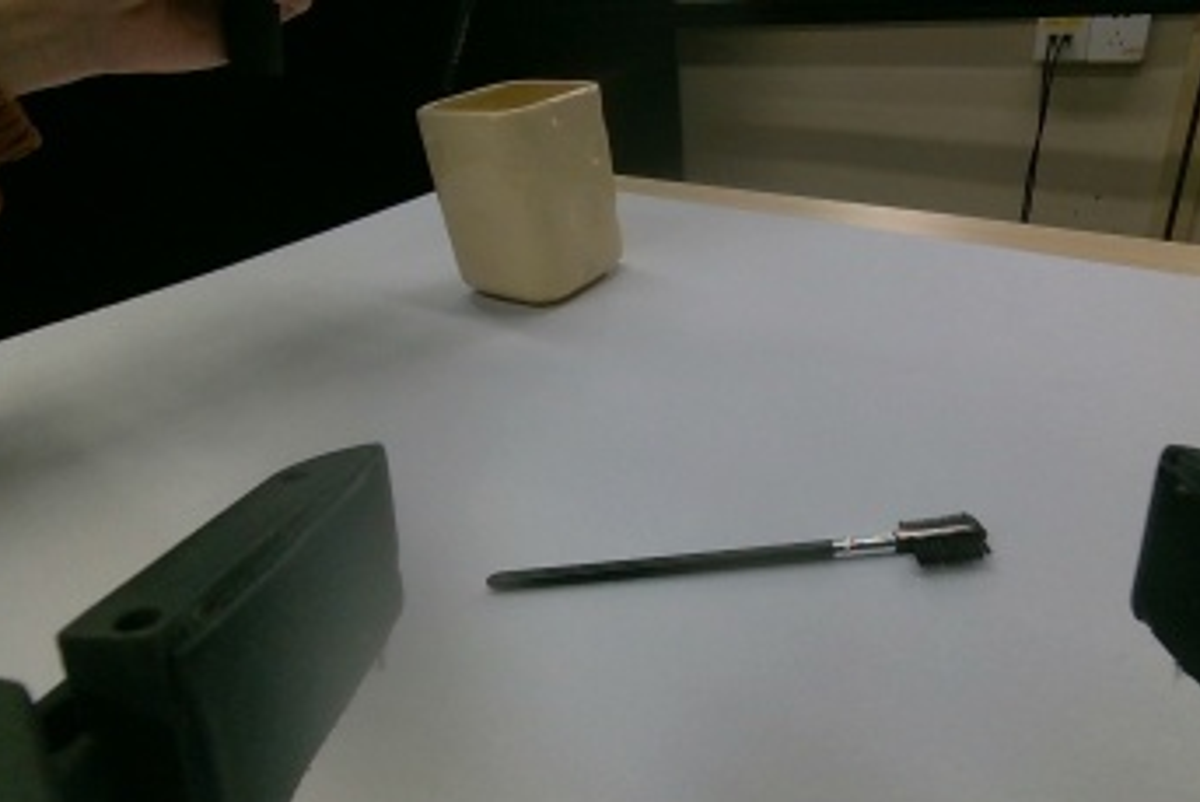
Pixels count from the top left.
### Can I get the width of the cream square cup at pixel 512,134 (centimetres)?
10.0 centimeters

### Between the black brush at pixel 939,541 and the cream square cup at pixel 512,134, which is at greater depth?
the cream square cup

